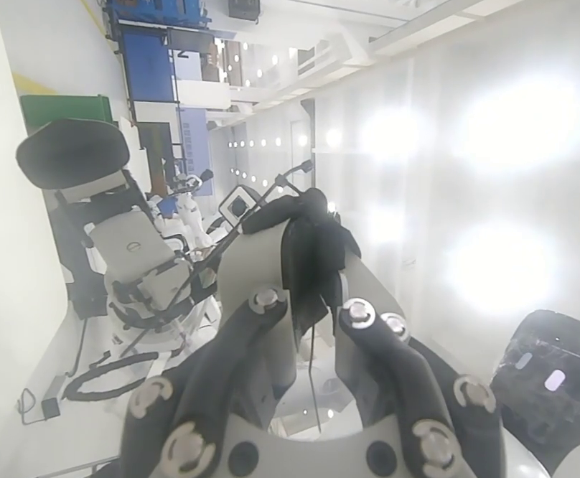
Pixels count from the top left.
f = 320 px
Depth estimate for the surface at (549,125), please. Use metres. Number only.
2.046

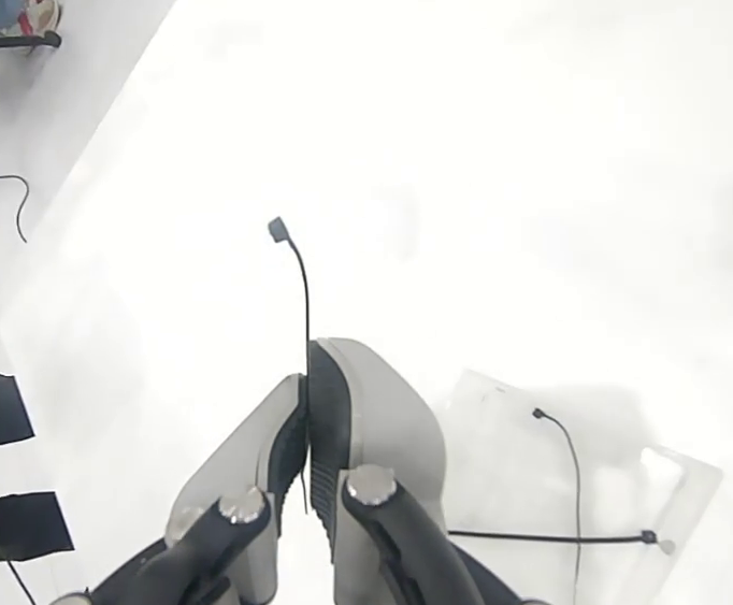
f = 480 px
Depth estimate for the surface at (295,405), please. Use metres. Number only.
0.110

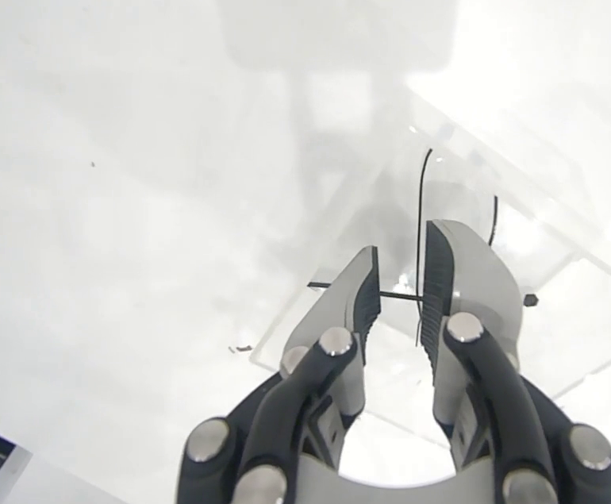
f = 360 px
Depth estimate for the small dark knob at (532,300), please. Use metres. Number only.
0.125

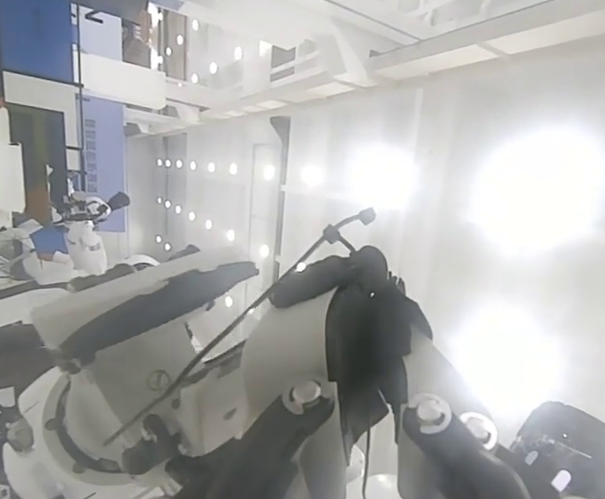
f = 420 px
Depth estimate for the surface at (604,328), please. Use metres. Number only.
2.219

